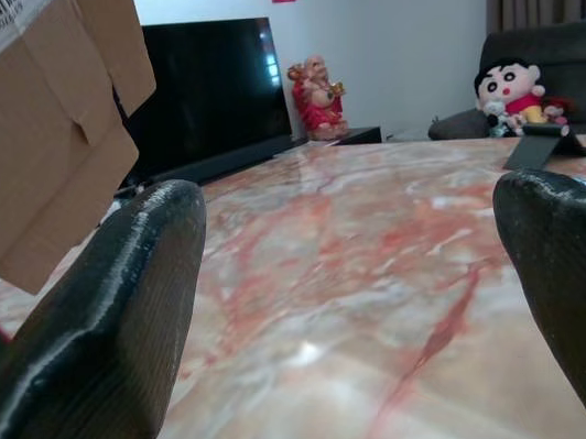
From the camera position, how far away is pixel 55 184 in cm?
20.3

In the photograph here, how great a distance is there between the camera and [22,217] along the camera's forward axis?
18.9cm

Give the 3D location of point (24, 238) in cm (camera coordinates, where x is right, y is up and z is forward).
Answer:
(-11.6, -0.8, 19.4)

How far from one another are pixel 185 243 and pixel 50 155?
0.481 ft

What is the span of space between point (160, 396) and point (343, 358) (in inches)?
10.44

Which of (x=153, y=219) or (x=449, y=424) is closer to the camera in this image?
(x=153, y=219)

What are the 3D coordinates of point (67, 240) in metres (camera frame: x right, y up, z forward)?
(-0.110, -0.010, 0.218)

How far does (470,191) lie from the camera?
59.7 centimetres

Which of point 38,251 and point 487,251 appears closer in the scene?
point 38,251

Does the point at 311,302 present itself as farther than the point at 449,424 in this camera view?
Yes

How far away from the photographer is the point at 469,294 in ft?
1.196

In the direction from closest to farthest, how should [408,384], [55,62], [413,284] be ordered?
[55,62], [408,384], [413,284]

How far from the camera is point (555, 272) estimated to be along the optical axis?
0.076 metres

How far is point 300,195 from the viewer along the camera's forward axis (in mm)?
754

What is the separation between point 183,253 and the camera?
8.1cm

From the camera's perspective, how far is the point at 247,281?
0.481m

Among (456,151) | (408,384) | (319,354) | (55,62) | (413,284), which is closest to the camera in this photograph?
(55,62)

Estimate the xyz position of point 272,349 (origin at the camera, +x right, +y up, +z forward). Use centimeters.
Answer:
(-1.6, -10.3, 34.9)

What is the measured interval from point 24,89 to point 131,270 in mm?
153

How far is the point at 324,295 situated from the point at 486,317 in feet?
0.474

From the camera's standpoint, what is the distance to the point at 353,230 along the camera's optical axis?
55.3cm

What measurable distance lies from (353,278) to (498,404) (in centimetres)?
19.8

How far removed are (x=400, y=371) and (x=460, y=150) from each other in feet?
2.035
